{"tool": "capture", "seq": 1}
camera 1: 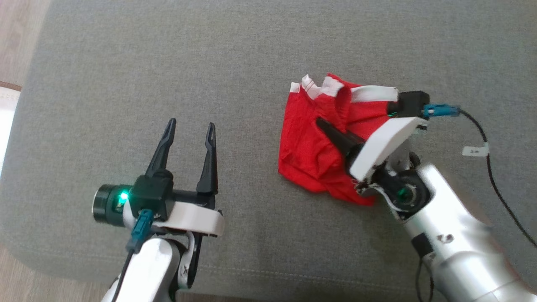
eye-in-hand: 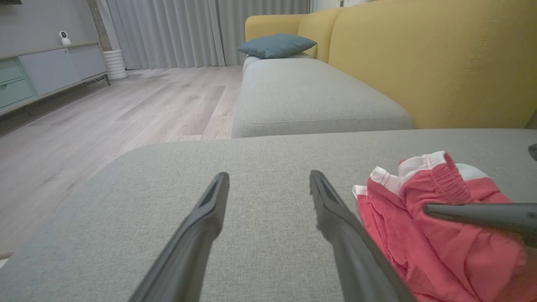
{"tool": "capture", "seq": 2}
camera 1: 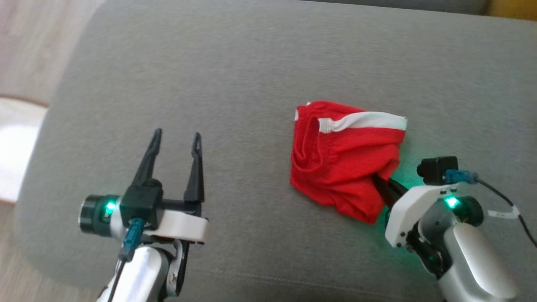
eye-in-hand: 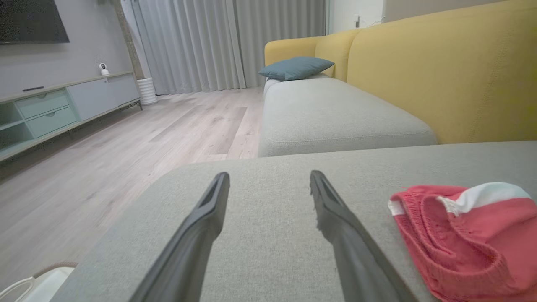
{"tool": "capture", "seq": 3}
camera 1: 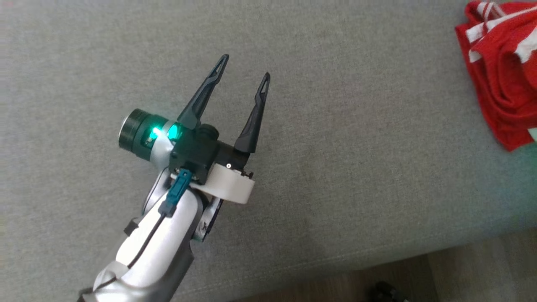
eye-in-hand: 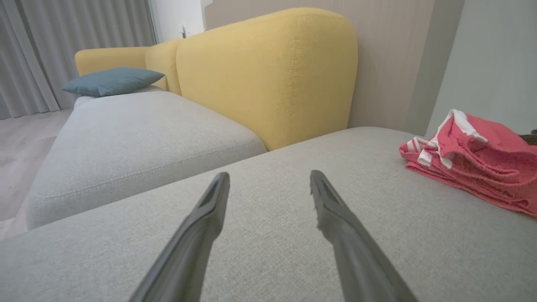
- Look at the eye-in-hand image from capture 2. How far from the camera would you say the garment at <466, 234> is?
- I'd estimate 0.6 feet.
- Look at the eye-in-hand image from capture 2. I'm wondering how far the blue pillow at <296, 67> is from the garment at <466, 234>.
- Close to 5.4 feet.
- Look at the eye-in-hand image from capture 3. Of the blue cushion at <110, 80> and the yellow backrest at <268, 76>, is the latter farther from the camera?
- nope
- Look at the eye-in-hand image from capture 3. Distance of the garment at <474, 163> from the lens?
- The depth is 0.8 feet.
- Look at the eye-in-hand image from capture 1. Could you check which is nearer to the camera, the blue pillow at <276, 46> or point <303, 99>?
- Point <303, 99> is in front.
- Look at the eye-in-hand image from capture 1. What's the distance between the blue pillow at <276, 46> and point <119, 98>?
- They're about 5.4 feet apart.
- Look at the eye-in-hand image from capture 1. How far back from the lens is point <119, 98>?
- Roughly 6.6 feet from the viewpoint.
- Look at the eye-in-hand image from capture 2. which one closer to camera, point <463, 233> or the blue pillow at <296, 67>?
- Point <463, 233>, by the look of it.
